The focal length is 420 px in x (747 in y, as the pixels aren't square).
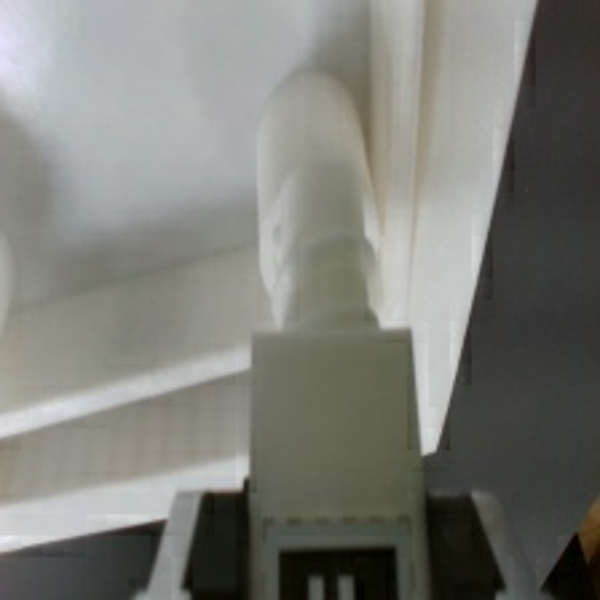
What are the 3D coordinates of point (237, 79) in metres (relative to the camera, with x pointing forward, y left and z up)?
(0.120, 0.019, 0.034)

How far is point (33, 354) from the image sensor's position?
147 millimetres

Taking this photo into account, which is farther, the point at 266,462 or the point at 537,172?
the point at 537,172

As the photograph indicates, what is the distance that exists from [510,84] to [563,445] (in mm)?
197

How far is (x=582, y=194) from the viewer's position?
6.29 inches

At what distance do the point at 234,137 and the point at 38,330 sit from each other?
0.083m

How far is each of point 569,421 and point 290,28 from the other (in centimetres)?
21.0

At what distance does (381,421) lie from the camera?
76 mm

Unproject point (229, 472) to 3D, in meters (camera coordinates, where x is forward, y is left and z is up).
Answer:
(0.168, 0.030, -0.040)

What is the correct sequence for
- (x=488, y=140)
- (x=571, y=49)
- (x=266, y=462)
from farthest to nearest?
(x=571, y=49) → (x=488, y=140) → (x=266, y=462)

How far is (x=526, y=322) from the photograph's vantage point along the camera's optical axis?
19.2cm

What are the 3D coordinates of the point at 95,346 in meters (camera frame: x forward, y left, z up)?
(0.145, 0.071, -0.010)

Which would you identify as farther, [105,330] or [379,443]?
[105,330]

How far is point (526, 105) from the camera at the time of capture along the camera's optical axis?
13.9 centimetres

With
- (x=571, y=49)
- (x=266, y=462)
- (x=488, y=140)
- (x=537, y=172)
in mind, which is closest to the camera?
(x=266, y=462)

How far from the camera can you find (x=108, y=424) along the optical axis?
17.4cm

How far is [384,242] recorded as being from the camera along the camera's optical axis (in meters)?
0.121

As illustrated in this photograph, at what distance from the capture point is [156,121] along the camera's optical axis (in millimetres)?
123

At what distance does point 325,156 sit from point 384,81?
0.023 metres

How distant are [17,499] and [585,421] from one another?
0.918 feet

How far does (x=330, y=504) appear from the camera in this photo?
0.074 meters

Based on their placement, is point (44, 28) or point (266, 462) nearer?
point (266, 462)

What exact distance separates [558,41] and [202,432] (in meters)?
0.146
